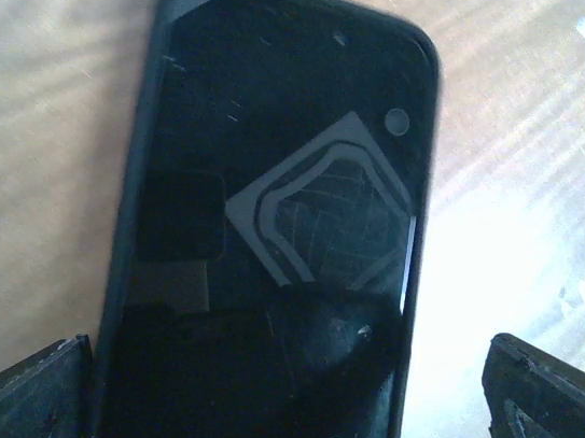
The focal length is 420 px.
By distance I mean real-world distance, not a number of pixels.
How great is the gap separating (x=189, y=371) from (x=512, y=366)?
0.070m

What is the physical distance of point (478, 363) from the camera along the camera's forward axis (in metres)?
0.133

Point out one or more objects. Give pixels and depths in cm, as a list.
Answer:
- black-cased phone [274, 217]: 10.8 cm
- cased phone [286, 154]: 11.0 cm

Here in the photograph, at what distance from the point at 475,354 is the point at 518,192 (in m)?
0.054

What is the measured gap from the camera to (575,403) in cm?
6.7

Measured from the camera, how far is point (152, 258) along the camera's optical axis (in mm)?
98

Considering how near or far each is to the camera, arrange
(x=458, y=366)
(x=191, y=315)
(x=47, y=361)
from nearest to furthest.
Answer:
(x=47, y=361)
(x=191, y=315)
(x=458, y=366)

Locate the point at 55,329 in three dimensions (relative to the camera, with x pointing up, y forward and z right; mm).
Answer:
(-25, 94, -54)

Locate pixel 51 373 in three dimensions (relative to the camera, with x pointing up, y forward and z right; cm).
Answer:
(-3.0, 8.0, -4.7)

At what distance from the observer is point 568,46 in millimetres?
145

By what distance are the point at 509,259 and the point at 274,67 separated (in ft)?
0.311

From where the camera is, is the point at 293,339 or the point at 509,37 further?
the point at 509,37

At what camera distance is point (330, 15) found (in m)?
0.114

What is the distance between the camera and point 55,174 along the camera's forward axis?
0.094 m

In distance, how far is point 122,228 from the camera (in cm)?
9.7

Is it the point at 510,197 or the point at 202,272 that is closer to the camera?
the point at 202,272

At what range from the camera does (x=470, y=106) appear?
0.132m

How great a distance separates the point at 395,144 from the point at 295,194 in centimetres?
3.4
